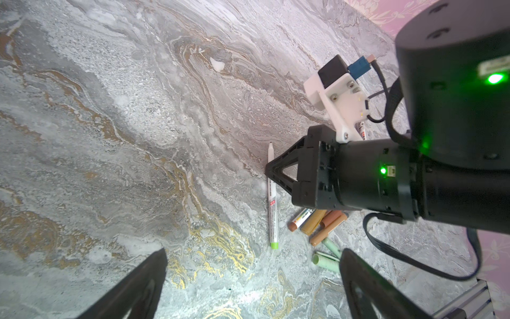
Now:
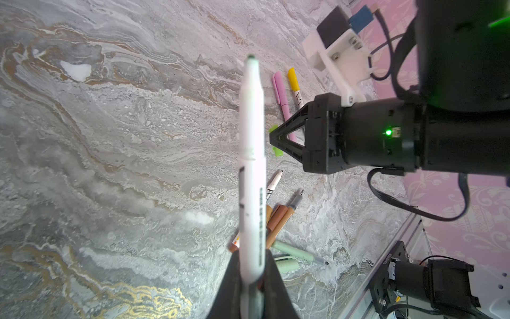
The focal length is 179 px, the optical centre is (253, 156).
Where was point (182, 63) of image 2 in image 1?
[276, 74]
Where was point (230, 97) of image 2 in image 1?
[305, 107]
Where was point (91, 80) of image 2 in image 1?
[223, 72]
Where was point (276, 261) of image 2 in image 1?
[324, 256]
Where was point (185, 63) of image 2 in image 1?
[278, 75]
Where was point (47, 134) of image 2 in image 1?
[195, 98]
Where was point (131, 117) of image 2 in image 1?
[240, 102]
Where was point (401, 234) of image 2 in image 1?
[462, 303]
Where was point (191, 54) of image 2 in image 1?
[283, 70]
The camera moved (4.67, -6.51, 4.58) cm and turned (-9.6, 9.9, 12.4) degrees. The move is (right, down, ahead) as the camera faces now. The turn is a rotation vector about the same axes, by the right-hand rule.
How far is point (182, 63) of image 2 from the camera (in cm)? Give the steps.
Same point in image 1: (276, 74)
Lens distortion: small, but non-square pixels can throw off triangulation
Depth by eye ~ 23.0 cm
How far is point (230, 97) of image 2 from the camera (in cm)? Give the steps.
Same point in image 1: (305, 107)
Lens distortion: small
Corrected for the turn = (305, 107) rotated by (9.6, -9.9, -12.4) degrees = (260, 68)
Disparity in x = 260 - 230 = 30 px
Pixels from centre = 260 - 253 = 7 px
Depth = (focal length * move right - pixels from centre * move ahead) / disparity = (179 * 4.67 - 7 * 4.58) / 30 = (835.93 - 32.06) / 30 = 803.87 / 30 = 26.8 cm
